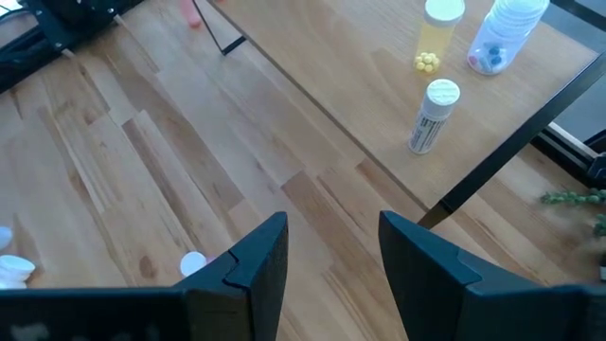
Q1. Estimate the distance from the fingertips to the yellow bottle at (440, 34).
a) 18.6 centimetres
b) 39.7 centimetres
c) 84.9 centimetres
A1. a

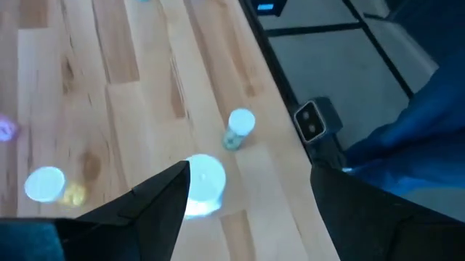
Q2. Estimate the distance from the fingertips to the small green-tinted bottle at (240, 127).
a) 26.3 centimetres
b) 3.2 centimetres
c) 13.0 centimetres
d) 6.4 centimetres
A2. c

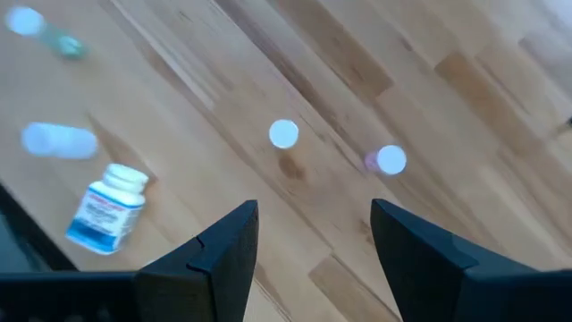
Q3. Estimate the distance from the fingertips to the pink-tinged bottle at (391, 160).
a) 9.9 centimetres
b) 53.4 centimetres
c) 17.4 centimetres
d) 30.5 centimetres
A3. c

